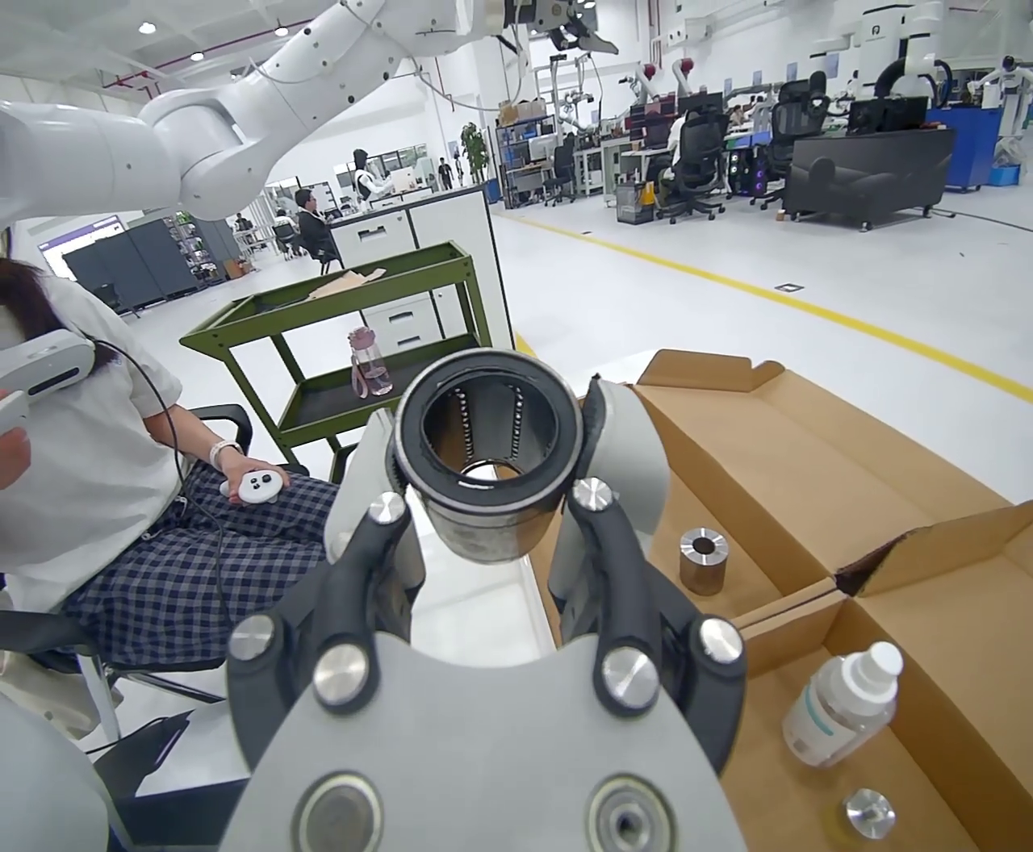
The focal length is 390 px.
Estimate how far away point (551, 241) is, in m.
4.429
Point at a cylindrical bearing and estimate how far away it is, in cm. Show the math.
Location: (493, 525)
Opposite edges: (418, 494), (578, 400)
Apparent size = √((578 - 418)² + (494 - 400)²) = 186 px
Real size ≈ 5.0 cm
Distance from the camera = focal length · real size / apparent size = 390 · 5.0 / 186 = 10.5 cm
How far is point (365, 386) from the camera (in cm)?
123.2
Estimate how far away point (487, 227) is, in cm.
186.9
